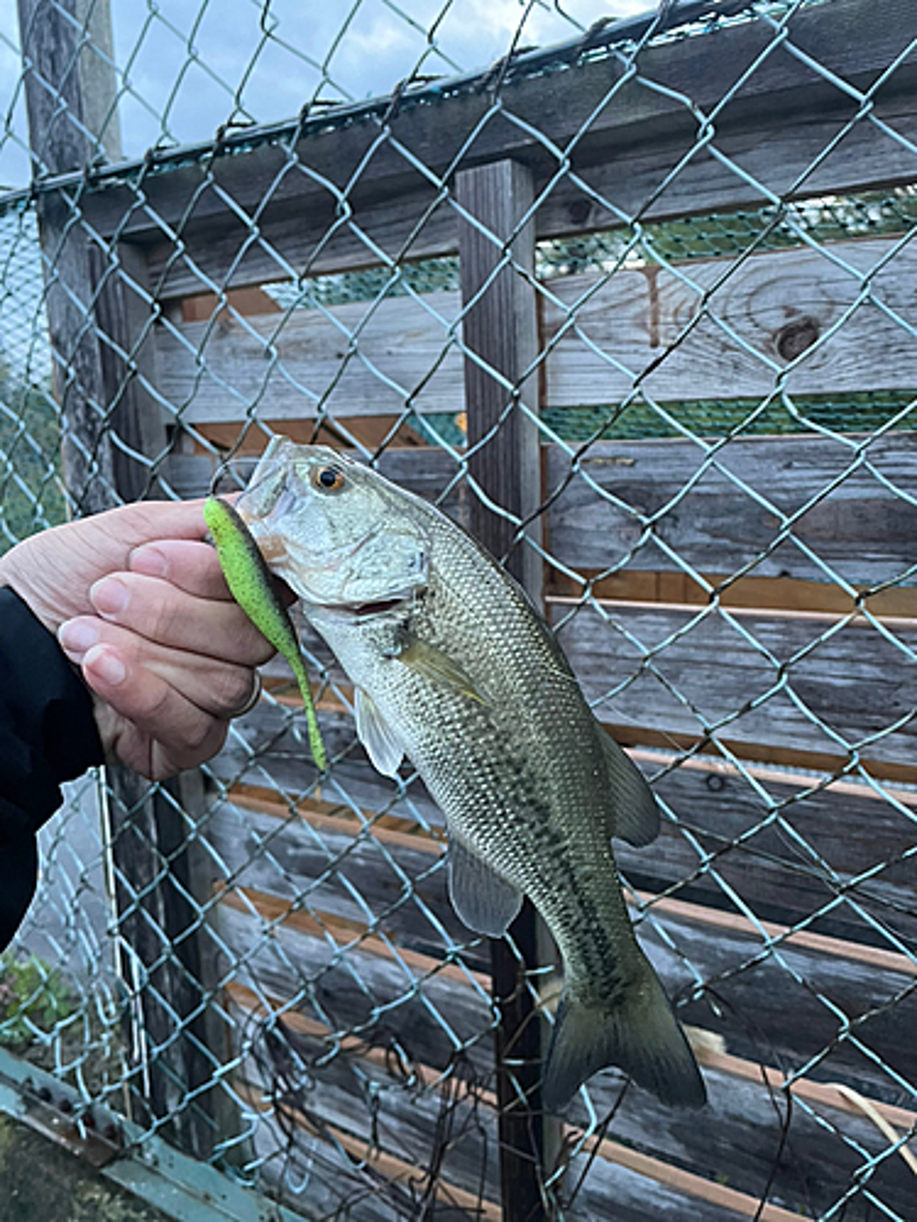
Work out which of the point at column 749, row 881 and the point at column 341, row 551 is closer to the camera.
Of the point at column 749, row 881 and the point at column 341, row 551, nearest the camera position is the point at column 341, row 551.
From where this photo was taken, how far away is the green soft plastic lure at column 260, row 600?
The depth at the green soft plastic lure at column 260, row 600 is 40.5 cm.
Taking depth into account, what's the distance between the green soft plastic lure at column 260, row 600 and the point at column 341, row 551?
The estimated distance from the point at column 341, row 551 to the green soft plastic lure at column 260, row 600 is 3.1 cm.
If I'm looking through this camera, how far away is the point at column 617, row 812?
The point at column 617, row 812 has a depth from the camera of 42.5 cm.
